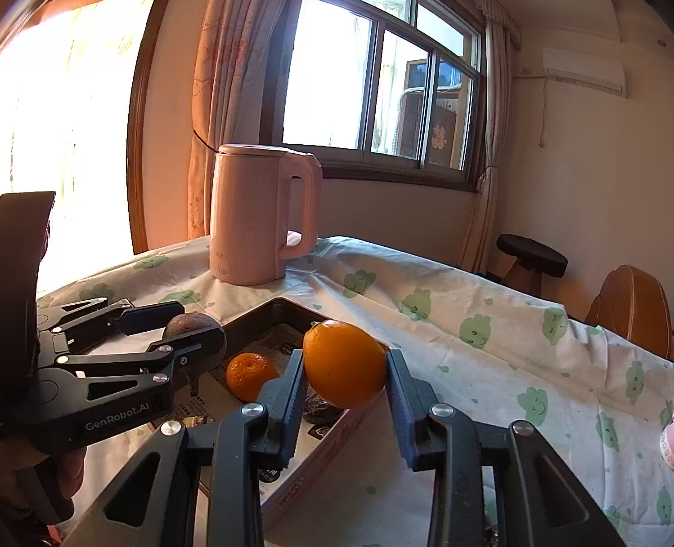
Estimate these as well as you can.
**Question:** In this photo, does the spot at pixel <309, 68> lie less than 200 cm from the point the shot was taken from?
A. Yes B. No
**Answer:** A

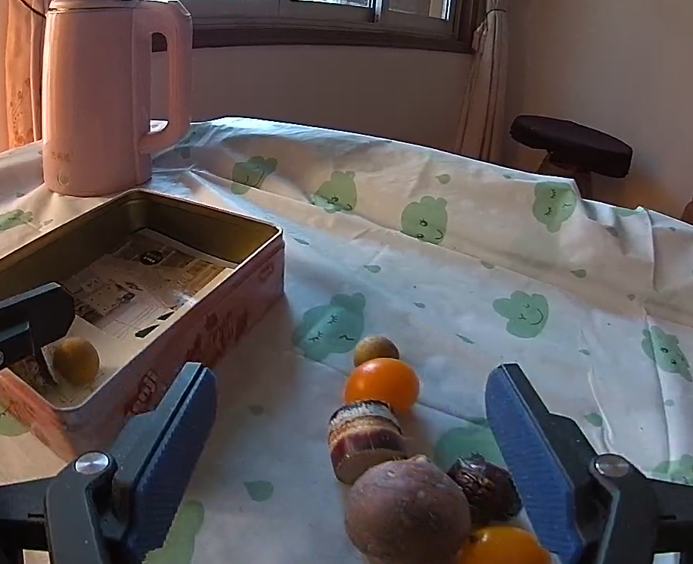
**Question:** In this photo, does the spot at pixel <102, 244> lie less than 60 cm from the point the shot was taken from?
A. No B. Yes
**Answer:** B

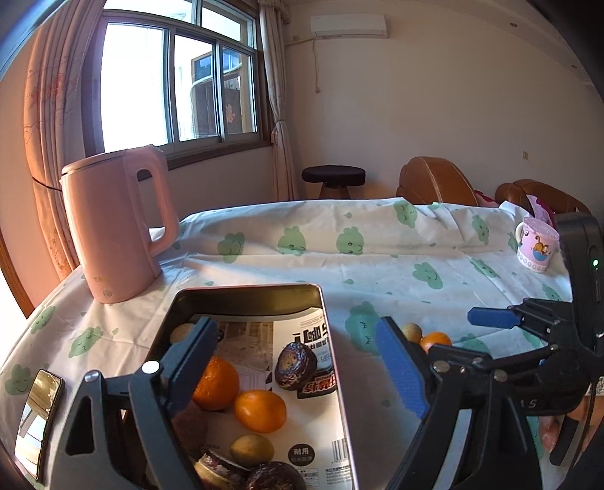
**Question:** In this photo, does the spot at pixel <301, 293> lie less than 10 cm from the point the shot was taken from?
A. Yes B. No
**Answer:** B

